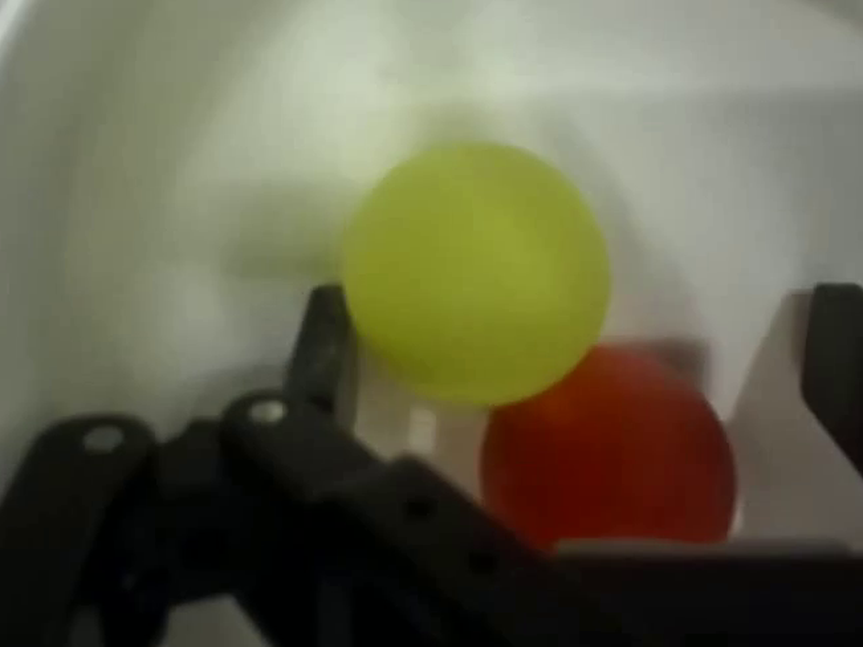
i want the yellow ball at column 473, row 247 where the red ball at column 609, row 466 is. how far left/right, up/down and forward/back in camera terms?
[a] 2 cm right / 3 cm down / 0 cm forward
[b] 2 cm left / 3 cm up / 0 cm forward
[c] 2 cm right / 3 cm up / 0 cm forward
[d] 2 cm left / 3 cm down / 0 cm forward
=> [a]
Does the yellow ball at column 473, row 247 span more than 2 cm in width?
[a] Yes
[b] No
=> [a]
